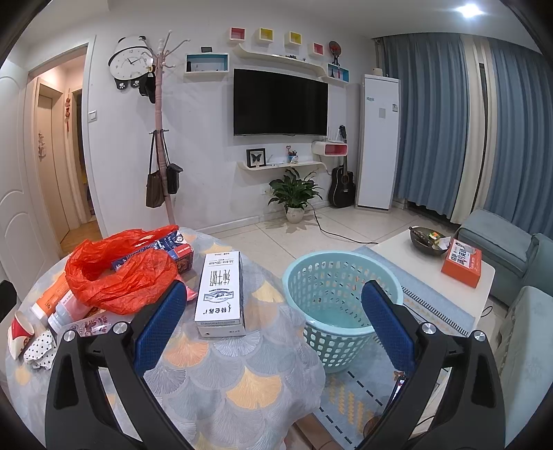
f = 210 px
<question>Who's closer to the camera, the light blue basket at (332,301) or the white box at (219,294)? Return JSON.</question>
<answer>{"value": "white box"}</answer>
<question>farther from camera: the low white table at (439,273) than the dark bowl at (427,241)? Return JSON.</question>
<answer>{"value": false}</answer>
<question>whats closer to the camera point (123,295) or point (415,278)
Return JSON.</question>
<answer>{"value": "point (123,295)"}</answer>
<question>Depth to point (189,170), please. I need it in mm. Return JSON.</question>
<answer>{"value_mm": 1656}</answer>
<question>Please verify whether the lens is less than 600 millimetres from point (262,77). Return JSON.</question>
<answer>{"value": false}</answer>
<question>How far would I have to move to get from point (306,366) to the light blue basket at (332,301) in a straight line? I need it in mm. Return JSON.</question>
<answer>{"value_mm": 376}</answer>
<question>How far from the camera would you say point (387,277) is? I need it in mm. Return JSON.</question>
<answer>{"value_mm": 435}</answer>
